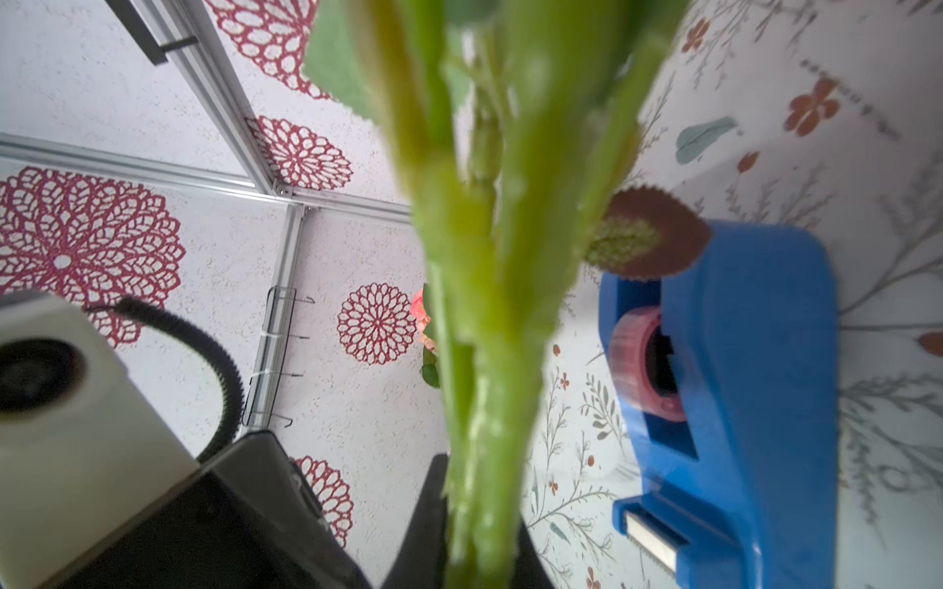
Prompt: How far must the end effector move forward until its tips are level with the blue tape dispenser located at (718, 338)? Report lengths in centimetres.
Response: 2 centimetres more.

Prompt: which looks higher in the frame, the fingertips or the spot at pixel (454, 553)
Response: In the frame, the fingertips appear higher than the spot at pixel (454, 553).

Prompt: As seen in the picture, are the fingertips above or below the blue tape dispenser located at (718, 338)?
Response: In the picture, the fingertips are below the blue tape dispenser located at (718, 338).

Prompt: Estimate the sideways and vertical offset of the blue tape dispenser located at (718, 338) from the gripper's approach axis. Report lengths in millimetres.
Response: You'd move 75 millimetres to the right and 31 millimetres up.

